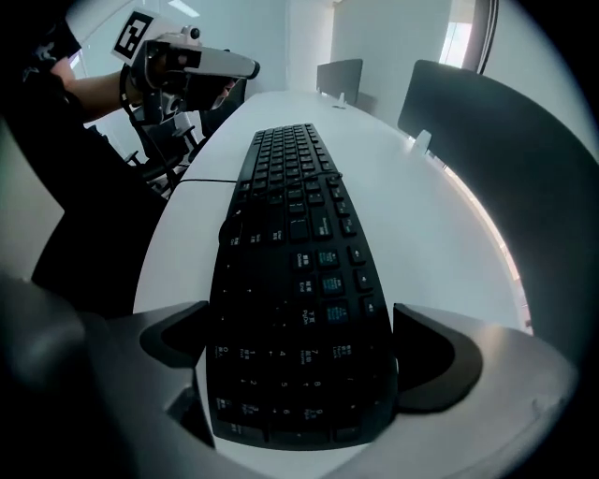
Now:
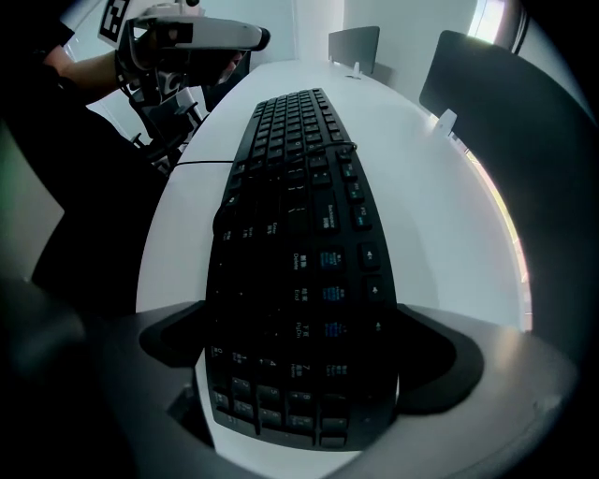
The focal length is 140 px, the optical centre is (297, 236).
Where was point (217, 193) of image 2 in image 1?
[222, 207]
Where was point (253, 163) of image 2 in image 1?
[256, 183]
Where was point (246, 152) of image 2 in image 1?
[249, 173]
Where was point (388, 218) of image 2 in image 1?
[373, 224]
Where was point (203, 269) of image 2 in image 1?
[210, 273]
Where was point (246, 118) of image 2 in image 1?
[246, 144]
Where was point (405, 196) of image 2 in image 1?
[387, 206]
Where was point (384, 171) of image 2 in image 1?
[367, 187]
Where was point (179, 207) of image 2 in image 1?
[185, 218]
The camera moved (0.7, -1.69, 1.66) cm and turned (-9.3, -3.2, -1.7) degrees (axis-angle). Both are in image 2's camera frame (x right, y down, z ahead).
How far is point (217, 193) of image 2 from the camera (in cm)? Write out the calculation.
Match in image 1: (222, 207)
Lens distortion: too large to triangulate
Estimated depth ~ 14.2 cm
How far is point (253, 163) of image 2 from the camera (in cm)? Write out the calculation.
Match in image 1: (256, 183)
Lens distortion: too large to triangulate
Estimated depth ~ 13.5 cm
